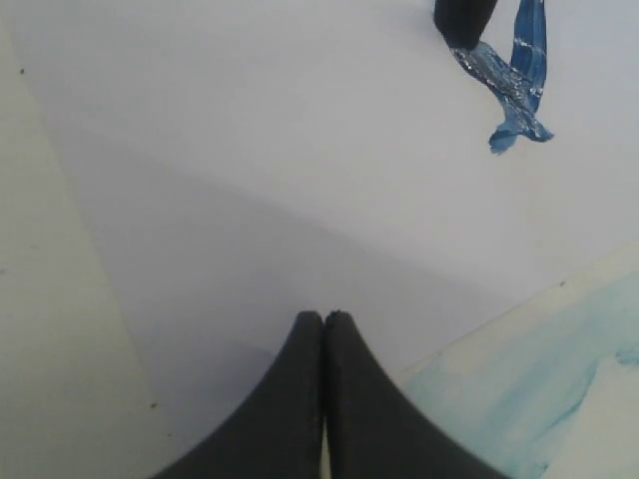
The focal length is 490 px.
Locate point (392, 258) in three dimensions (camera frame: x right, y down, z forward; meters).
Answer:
(0.023, 0.013, 0.149)

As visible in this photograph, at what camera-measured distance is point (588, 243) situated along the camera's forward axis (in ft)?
0.556

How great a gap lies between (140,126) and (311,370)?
89 millimetres

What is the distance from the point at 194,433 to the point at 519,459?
9.1 cm

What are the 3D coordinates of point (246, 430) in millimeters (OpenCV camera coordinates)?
(-10, 30, 70)

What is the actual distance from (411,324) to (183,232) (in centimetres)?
7.1

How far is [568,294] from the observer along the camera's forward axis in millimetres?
161

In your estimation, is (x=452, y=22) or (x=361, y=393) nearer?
(x=361, y=393)

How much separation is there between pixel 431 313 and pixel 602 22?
0.488 feet

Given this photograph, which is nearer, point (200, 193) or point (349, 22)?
point (200, 193)

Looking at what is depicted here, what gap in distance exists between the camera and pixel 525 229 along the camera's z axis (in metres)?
0.165

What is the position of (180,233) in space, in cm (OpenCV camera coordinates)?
(-3.8, 0.4, 13.4)

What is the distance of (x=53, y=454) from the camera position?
112mm

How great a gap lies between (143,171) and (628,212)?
6.52 inches

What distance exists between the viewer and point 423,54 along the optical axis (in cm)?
17.5

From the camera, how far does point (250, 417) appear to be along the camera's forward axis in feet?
0.241

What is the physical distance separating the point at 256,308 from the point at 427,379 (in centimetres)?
5.3

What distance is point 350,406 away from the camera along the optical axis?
0.253 ft

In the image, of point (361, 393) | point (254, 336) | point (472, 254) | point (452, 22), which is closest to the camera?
point (361, 393)

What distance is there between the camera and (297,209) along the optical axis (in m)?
0.145

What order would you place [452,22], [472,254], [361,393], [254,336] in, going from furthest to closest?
[452,22]
[472,254]
[254,336]
[361,393]

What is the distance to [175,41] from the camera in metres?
0.151

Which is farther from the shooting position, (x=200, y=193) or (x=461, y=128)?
(x=461, y=128)
